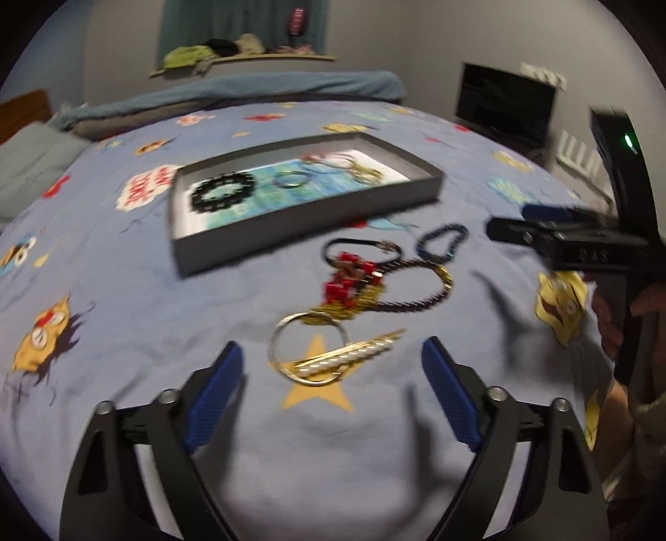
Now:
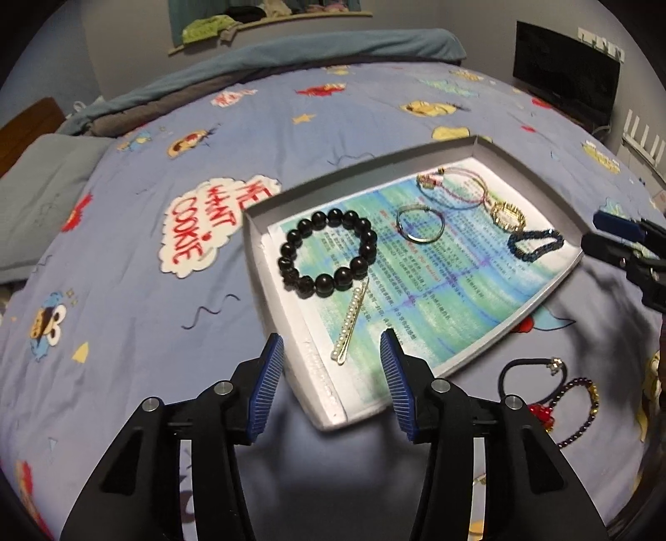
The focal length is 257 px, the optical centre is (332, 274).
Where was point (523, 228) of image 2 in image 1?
[379, 181]
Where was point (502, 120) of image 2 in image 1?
[407, 135]
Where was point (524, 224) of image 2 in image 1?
[381, 179]
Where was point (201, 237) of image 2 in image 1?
[147, 192]
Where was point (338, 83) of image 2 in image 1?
[279, 113]
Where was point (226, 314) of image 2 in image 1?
[150, 222]
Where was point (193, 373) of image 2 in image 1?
[117, 253]
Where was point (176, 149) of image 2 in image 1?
[142, 150]
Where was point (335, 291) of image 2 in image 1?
[220, 209]
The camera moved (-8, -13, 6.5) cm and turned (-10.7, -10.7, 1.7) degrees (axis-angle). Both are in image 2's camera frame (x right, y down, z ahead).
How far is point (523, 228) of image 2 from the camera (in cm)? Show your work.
In image 1: (379, 181)
Lens distortion: too large to triangulate
Depth by eye ≈ 20.2 cm
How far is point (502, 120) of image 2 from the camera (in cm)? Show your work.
In image 1: (407, 135)
Lens distortion: too large to triangulate
Depth by eye ≈ 36.7 cm
